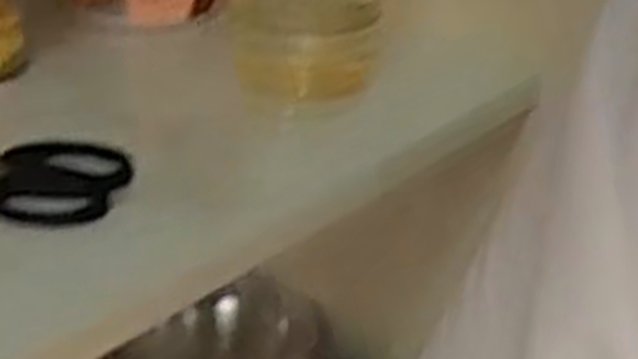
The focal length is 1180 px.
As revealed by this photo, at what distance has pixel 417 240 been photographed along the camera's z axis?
691 mm

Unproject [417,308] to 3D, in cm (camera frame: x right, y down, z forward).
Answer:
(6.0, 7.8, 71.9)

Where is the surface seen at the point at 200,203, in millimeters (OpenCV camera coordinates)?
(-46, 9, 459)

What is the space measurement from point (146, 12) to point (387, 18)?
0.415ft

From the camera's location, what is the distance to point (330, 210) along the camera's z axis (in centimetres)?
47.4

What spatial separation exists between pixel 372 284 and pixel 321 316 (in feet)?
0.13

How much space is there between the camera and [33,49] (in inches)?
21.75

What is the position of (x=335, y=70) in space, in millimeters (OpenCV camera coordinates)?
(8, -50, 535)

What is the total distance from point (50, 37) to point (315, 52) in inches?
5.35

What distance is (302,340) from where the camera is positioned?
2.339ft

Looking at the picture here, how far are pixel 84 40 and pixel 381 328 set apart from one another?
26.4 centimetres

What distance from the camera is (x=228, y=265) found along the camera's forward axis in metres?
0.43

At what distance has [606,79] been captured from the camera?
0.25 metres

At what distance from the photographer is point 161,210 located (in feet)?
1.47

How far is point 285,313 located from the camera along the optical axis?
28.05 inches

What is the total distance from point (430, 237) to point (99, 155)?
28.0 cm

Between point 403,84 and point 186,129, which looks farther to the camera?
point 403,84

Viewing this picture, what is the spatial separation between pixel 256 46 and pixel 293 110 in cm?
3.3

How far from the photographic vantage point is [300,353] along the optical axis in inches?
27.82
